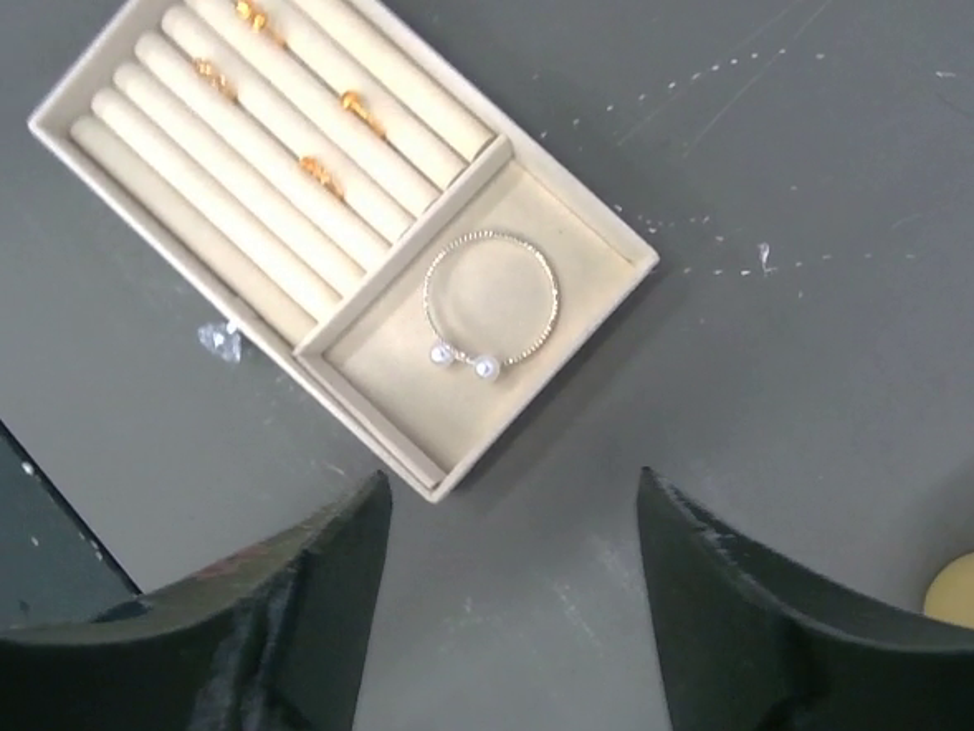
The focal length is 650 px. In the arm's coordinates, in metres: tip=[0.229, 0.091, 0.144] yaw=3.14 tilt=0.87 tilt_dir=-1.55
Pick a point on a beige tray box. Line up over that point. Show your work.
Beige tray box: pixel (424, 417)
Where the gripper would land: (525, 447)
Error right in the image ≈ -0.044 m
Error up in the image ≈ 0.013 m
Image right, in the arm's axes = (cos(yaw), sin(yaw)) = (cos(3.14), sin(3.14)) = (-1.000, 0.002)
Image up, in the arm's axes = (-sin(yaw), cos(yaw)) = (-0.002, -1.000)
Move = error right × image right + error up × image up = -0.044 × (-1.000, 0.002) + 0.013 × (-0.002, -1.000) = (0.044, -0.013) m
Goal = tip + move = (0.229, 0.091) + (0.044, -0.013) = (0.273, 0.078) m
Length of the move = √(0.044² + (-0.013)²) = 0.046 m
Lined up already (within 0.02 m)? 0.046 ≥ 0.02, so no
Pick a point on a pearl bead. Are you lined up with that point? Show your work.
Pearl bead: pixel (442, 356)
Where the gripper would land: (525, 447)
Error right in the image ≈ -0.036 m
Error up in the image ≈ 0.039 m
Image right, in the arm's axes = (cos(yaw), sin(yaw)) = (cos(3.14), sin(3.14)) = (-1.000, 0.002)
Image up, in the arm's axes = (-sin(yaw), cos(yaw)) = (-0.002, -1.000)
Move = error right × image right + error up × image up = -0.036 × (-1.000, 0.002) + 0.039 × (-0.002, -1.000) = (0.036, -0.039) m
Goal = tip + move = (0.229, 0.091) + (0.036, -0.039) = (0.265, 0.052) m
Length of the move = √(0.036² + (-0.039)²) = 0.053 m
Lined up (within 0.02 m)? 0.053 ≥ 0.02, so no
